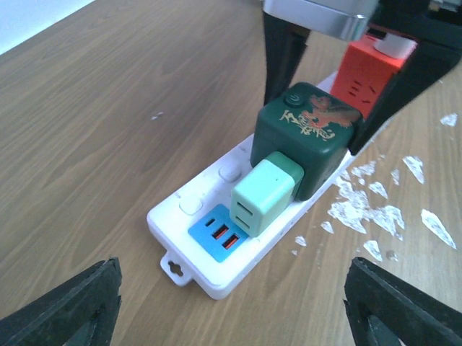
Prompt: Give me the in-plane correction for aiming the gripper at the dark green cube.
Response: right 48 mm, then up 24 mm

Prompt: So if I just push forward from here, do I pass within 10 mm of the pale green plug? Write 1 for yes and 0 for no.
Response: 0

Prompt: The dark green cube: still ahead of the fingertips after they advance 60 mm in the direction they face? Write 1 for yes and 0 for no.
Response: 1

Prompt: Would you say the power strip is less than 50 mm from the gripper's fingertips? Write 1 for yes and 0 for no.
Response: 0

